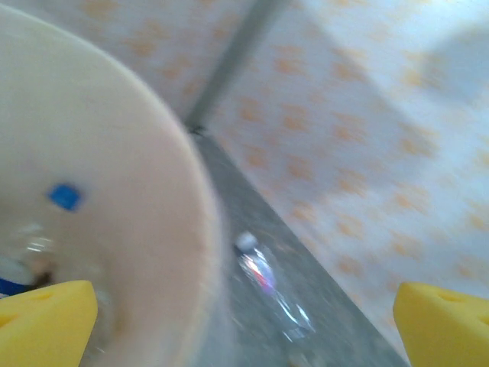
**Question:** To move the blue-capped bottle at <65, 196> toward the middle of the image, do I slide it right or left?
**Answer:** right

**Question:** Would nudging the camera rightward bring the bin at <138, 230> closer to the middle of the view?
**Answer:** no

**Question:** To drop the blue-capped bottle at <65, 196> out of the shot soonest, which way should the camera pan, left or right?
**Answer:** right

**Question:** Which way should I slide the picture under the crop box to centre the bin at <138, 230>, left or right?
**Answer:** right

